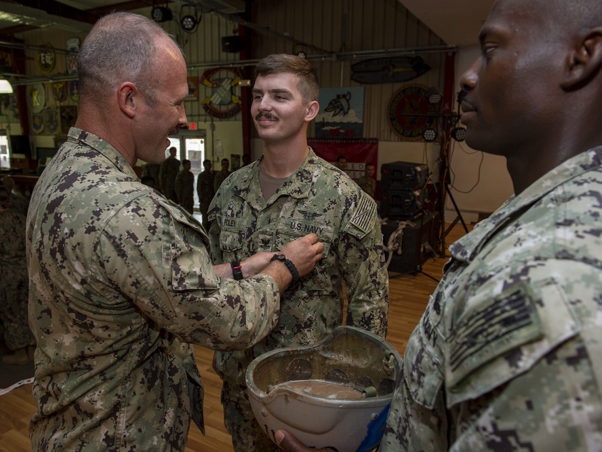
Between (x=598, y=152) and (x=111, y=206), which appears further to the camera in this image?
(x=111, y=206)

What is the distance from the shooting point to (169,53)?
124 cm

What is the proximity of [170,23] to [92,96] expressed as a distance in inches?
465

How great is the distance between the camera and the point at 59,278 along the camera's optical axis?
1.10 meters

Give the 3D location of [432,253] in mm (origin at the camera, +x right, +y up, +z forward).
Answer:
(2088, -435, 7004)

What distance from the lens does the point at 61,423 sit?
1225mm

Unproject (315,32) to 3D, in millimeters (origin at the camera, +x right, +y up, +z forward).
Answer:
(334, 4489, 10169)

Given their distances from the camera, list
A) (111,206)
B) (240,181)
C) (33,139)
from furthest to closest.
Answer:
1. (33,139)
2. (240,181)
3. (111,206)

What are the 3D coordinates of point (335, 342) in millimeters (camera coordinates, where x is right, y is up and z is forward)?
(114, -390, 1474)

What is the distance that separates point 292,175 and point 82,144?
0.83 meters

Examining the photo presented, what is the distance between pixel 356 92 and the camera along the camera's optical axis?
32.4 ft

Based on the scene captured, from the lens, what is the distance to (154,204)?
3.61 ft

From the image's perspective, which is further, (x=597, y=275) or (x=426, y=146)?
(x=426, y=146)

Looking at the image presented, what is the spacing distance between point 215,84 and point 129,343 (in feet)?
36.3

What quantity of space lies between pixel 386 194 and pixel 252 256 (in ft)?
15.7

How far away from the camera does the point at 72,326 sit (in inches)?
45.2

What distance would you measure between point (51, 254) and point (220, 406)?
236 centimetres

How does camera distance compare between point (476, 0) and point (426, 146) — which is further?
point (426, 146)

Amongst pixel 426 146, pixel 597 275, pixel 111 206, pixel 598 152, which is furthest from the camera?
pixel 426 146

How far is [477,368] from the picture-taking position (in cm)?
57

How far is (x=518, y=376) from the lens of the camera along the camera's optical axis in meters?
0.54

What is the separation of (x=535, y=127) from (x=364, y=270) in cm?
108

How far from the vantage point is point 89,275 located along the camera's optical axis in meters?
1.07
